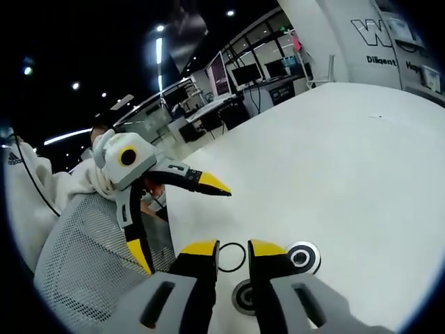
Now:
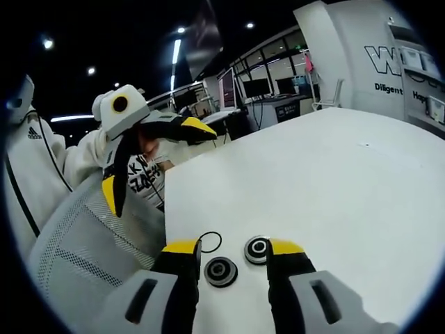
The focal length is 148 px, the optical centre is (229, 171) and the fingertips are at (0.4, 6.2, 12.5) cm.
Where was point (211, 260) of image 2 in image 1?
[240, 284]
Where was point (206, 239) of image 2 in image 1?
[228, 252]
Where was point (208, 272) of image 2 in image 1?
[238, 299]
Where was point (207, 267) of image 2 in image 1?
[235, 293]
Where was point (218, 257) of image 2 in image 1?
[247, 280]
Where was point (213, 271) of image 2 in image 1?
[243, 299]
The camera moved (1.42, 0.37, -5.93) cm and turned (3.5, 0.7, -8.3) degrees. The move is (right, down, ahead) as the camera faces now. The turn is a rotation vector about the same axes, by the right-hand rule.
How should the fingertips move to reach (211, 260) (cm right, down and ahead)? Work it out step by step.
In image 1: (240, 284)
Lens distortion: too large to triangulate
Depth: about 16.9 cm
Right of the camera: about -2.3 cm
Down from the camera: about 11.8 cm
Offset = (right, down, depth) - fingertips = (-2.3, 11.8, 16.9) - (0.4, 6.2, 12.5) = (-2.7, 5.6, 4.4) cm
Is that point where the fingertips would close? no
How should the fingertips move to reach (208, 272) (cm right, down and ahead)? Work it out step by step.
In image 1: (238, 299)
Lens distortion: too large to triangulate
Depth: about 15.2 cm
Right of the camera: about -2.5 cm
Down from the camera: about 12.6 cm
Offset = (right, down, depth) - fingertips = (-2.5, 12.6, 15.2) - (0.4, 6.2, 12.5) = (-2.9, 6.4, 2.7) cm
Is that point where the fingertips would close? no
